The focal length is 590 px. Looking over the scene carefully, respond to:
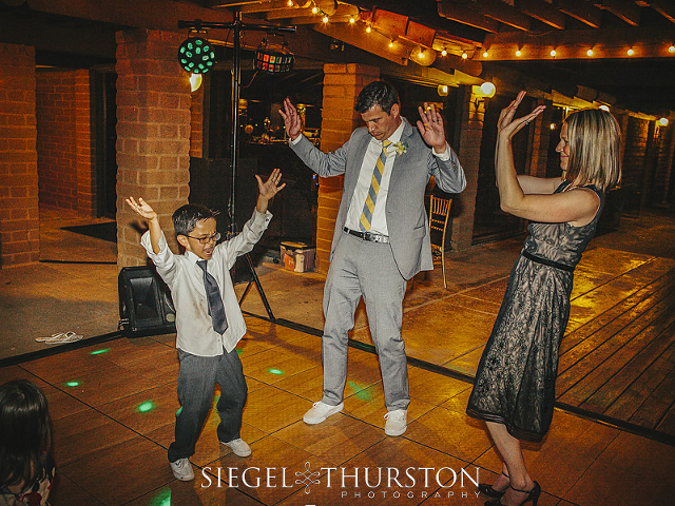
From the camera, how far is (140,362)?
409 centimetres

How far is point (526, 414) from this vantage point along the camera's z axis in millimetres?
2470

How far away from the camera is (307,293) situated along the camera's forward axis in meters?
6.15

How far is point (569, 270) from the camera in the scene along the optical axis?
2430 millimetres

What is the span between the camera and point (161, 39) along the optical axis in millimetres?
5251

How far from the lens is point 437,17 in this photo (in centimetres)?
579

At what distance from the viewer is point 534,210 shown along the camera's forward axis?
224cm

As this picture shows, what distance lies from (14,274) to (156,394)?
11.8 ft

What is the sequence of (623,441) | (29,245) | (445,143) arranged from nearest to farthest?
1. (445,143)
2. (623,441)
3. (29,245)

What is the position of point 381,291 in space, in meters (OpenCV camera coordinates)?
(0.24, 0.21, 3.15)

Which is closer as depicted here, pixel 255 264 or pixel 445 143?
pixel 445 143

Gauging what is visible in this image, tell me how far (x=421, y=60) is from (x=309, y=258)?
8.53 ft

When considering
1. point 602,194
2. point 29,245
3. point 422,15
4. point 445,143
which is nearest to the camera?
point 602,194

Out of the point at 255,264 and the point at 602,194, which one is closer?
the point at 602,194

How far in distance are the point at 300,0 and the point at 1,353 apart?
350 centimetres

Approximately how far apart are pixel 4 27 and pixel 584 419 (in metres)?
6.46

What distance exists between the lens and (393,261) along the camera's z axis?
3.14m

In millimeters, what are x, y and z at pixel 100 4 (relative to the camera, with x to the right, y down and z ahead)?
(-1980, -2078, 4905)

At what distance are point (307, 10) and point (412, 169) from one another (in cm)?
273

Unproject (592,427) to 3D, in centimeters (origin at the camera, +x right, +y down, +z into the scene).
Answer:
(153, 105, 351)

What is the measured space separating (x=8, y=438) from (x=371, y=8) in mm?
4505

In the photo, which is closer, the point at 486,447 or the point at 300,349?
the point at 486,447

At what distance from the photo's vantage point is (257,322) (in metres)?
5.08
